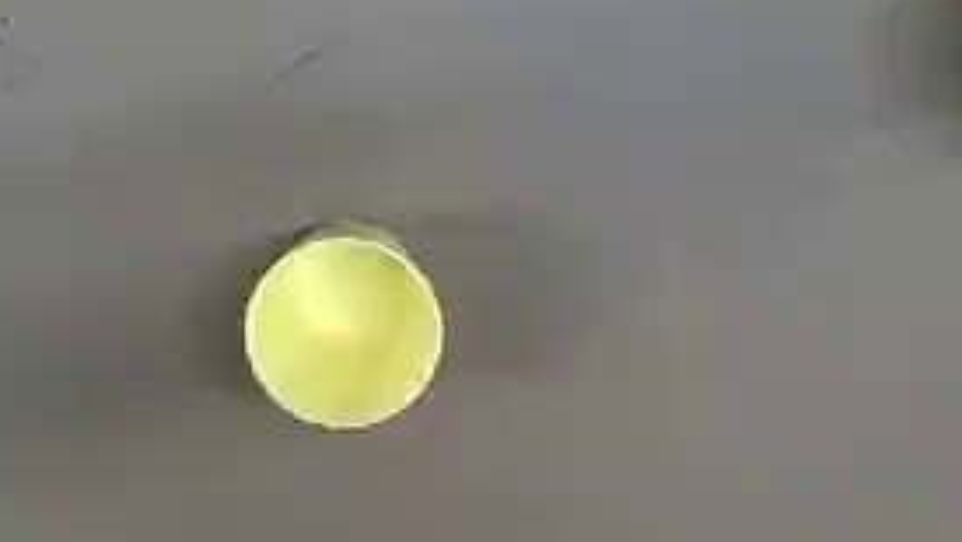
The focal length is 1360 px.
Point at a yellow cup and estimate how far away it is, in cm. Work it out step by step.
Pixel: (344, 333)
Edge pixels: (273, 261), (414, 402)
Apparent size = sqrt((414 - 273)^2 + (402 - 261)^2) = 199 px
True size ≈ 8.0 cm
Distance from the camera = focal length * true size / apparent size = 1360 * 8.0 / 199 = 54.7 cm
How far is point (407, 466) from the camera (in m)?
0.620
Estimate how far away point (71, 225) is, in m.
0.599
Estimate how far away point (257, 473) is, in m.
0.620
